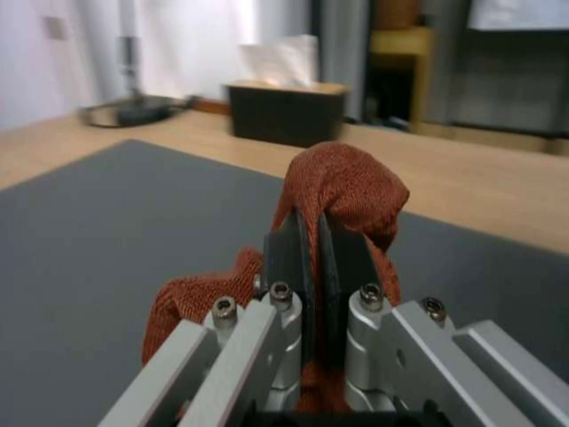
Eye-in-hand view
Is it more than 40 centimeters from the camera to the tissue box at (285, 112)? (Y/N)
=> Y
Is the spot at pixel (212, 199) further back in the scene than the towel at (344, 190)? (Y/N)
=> Y
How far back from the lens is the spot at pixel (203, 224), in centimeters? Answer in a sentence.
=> The camera sees the spot at pixel (203, 224) at a depth of 36.9 centimeters.
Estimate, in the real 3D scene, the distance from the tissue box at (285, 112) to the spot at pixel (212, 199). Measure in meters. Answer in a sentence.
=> A straight line from the tissue box at (285, 112) to the spot at pixel (212, 199) would be 0.209 meters long.
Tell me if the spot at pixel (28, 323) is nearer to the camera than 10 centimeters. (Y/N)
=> N
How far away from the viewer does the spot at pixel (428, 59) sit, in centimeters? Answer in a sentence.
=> From where the picture was taken, the spot at pixel (428, 59) is about 205.1 centimeters away.
